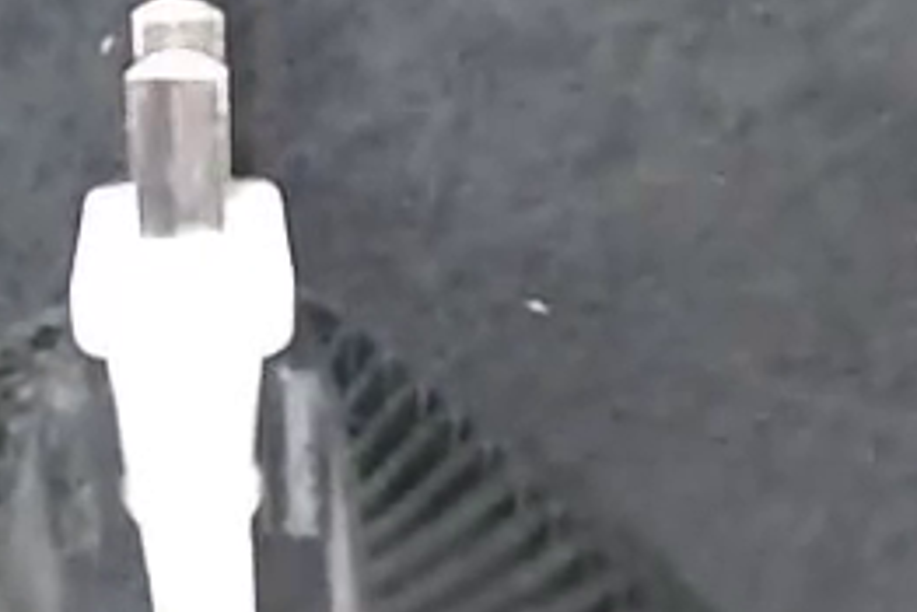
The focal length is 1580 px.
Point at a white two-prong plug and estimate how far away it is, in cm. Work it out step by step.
Pixel: (187, 449)
Endpoints: (89, 354), (274, 354)
Apparent size = 274 - 89 = 185 px
Actual size ~ 1.3 cm
Distance = focal length * actual size / apparent size = 1580 * 1.3 / 185 = 11.1 cm
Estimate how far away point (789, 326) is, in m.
0.12
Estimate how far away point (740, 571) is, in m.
0.13
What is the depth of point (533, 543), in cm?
9.6
